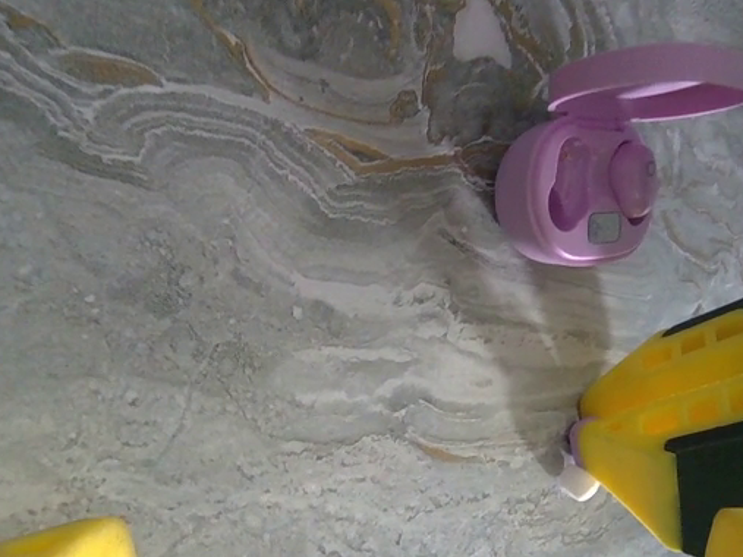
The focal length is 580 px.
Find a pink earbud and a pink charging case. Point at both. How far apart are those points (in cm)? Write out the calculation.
Pink earbud: pixel (633, 181), depth ≈ 16.2 cm
Pink charging case: pixel (575, 181), depth ≈ 15.4 cm
Offset in the image plane ≈ 1.9 cm
Depth offset = 16.2 − 15.4 = 0.8 cm
Distance = √(offset in the image plane² + depth offset²) = √(1.9² + 0.8²) = 2.1 cm
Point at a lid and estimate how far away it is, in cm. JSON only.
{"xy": [663, 79], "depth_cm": 12.1}
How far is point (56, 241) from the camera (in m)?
0.098
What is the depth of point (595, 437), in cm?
17.1
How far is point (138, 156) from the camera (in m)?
0.105
